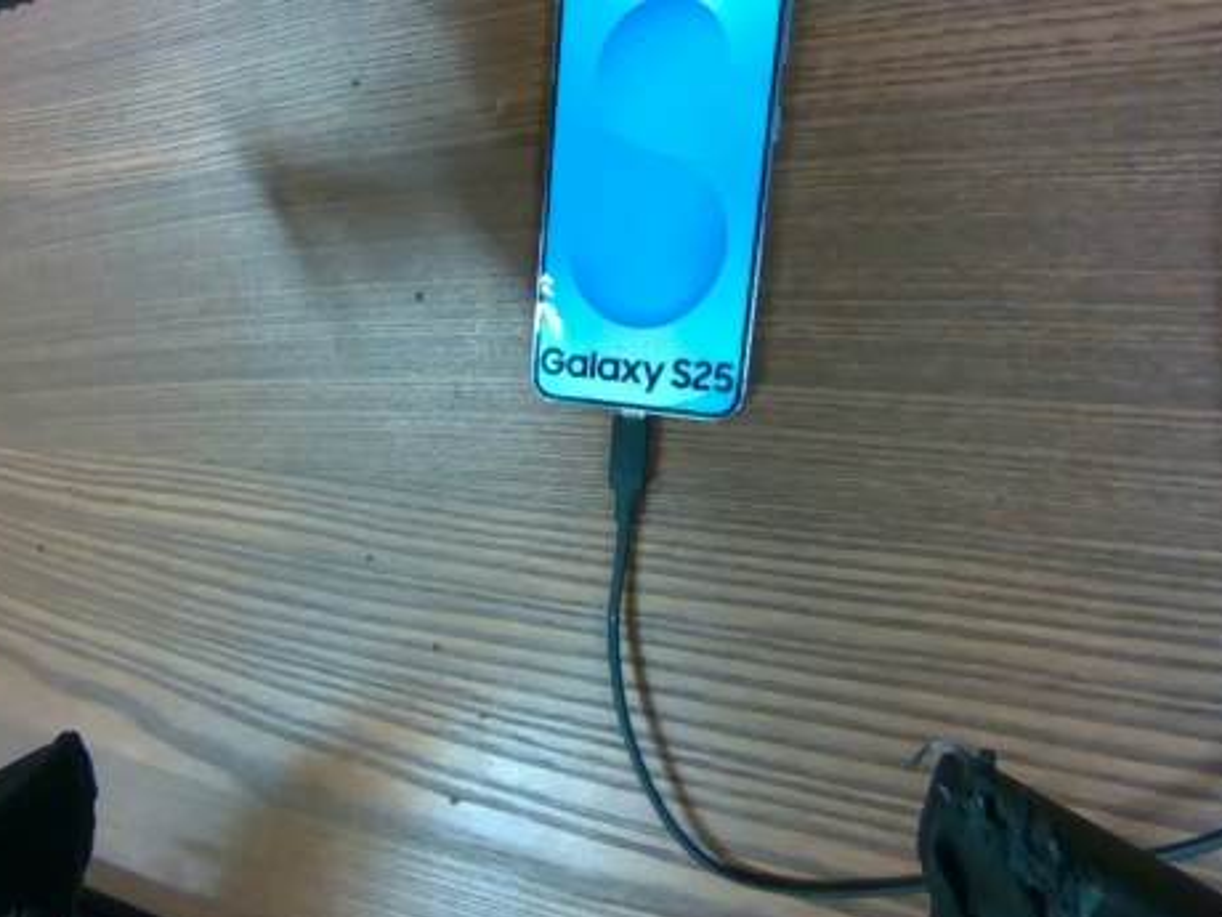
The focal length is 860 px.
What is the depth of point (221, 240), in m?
0.344
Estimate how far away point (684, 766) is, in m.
0.287
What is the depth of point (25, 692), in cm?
44.7
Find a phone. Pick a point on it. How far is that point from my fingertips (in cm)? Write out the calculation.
Where the fingertips would meet: pixel (507, 793), depth ~ 9.5 cm
Phone: pixel (668, 65), depth ~ 25.0 cm
Forward = object depth - fingertip depth = 25.0 - 9.5 = 15.5 cm
Right of the fingertips ~ 4.6 cm
Down from the fingertips ~ -15.5 cm
Total distance = sqrt(forward**2 + right**2 + down**2) = sqrt(15.5**2 + 4.6**2 + (-15.5)**2) = 22.4 cm
